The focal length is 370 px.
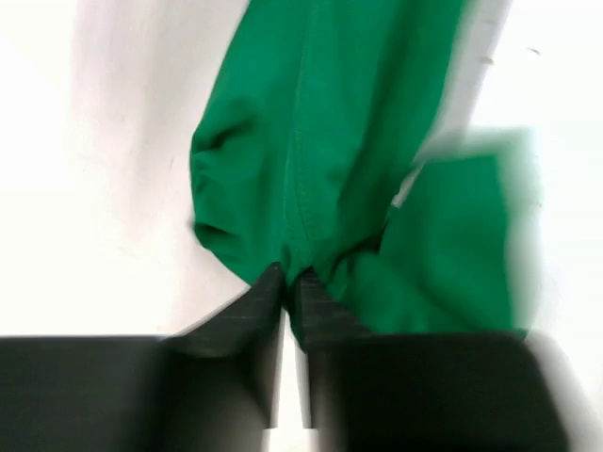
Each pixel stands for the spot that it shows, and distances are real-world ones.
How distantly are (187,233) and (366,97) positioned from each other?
0.626 ft

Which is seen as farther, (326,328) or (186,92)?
(186,92)

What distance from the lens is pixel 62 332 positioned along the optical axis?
372 millimetres

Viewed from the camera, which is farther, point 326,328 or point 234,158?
point 234,158

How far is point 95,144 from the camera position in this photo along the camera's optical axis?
0.342 meters

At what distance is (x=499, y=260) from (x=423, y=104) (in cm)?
11.5

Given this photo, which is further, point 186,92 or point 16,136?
point 16,136

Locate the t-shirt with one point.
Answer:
(320, 160)

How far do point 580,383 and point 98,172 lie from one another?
42.0 centimetres

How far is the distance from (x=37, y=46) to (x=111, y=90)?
0.328 feet

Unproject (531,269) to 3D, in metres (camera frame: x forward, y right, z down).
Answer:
(0.244, 0.152, 0.026)

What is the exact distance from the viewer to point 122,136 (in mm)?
332

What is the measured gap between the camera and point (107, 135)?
0.337 m

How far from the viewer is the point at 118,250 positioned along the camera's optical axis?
1.128ft

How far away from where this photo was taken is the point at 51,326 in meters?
0.377

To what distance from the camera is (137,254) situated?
0.338 meters

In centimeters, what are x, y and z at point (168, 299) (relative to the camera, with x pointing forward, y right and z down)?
(33.2, -12.3, 6.2)

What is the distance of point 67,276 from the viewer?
36.5 centimetres
